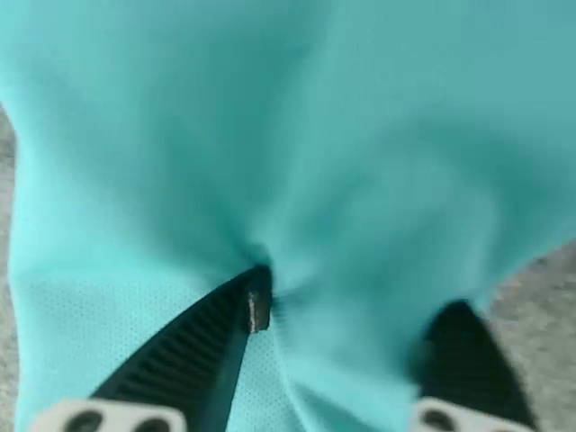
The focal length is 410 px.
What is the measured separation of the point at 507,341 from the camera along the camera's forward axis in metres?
0.12

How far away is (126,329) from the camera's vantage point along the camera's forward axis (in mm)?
132

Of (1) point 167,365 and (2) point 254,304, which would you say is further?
(2) point 254,304

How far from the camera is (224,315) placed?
107 millimetres

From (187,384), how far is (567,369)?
12.0 cm

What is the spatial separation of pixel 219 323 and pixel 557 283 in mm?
94

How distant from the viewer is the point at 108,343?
13.3 centimetres

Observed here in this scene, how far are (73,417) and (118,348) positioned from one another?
0.07 metres

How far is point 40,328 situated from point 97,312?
0.76 inches

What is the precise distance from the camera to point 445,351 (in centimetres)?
9.2

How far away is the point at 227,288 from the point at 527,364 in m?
0.10

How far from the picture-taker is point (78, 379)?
0.14 meters

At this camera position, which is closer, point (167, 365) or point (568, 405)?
point (167, 365)

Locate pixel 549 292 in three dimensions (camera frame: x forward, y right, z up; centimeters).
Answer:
(11.6, 7.5, -2.2)

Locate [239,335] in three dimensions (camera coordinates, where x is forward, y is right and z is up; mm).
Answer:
(108, -12, -32)

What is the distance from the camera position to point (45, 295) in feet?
0.42

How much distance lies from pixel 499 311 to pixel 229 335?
0.254 feet

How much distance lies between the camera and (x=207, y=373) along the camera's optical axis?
0.291 ft

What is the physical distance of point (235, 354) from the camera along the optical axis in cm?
10.4

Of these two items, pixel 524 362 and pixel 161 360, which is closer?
pixel 161 360

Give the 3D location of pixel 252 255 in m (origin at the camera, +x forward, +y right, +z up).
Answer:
(0.129, -0.010, -0.013)
